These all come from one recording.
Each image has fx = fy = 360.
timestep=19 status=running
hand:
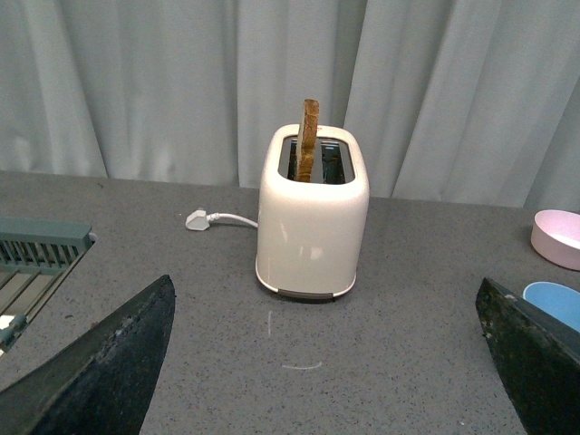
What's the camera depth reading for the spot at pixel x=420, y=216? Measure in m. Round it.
~0.68 m
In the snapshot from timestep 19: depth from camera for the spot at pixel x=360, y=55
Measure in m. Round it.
~0.56 m
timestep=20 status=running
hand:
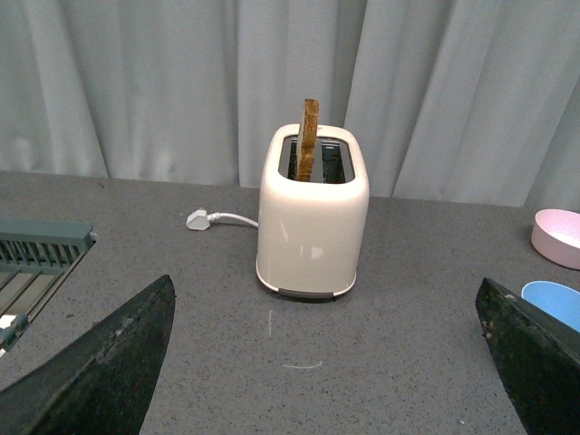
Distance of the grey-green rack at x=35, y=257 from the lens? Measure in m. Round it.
~0.58 m
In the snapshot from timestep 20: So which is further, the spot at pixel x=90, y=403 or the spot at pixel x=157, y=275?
the spot at pixel x=157, y=275
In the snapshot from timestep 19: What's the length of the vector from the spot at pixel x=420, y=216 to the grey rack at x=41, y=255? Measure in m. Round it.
~0.66 m
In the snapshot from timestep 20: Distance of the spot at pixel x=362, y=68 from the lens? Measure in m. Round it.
~0.57 m
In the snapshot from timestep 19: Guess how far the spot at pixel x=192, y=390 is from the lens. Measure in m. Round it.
~0.37 m
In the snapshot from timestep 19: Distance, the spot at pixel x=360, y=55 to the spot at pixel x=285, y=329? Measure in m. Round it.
~0.42 m
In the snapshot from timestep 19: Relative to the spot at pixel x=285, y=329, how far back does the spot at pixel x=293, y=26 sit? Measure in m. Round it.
~0.12 m
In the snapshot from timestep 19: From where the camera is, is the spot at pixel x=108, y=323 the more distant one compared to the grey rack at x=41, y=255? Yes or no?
no
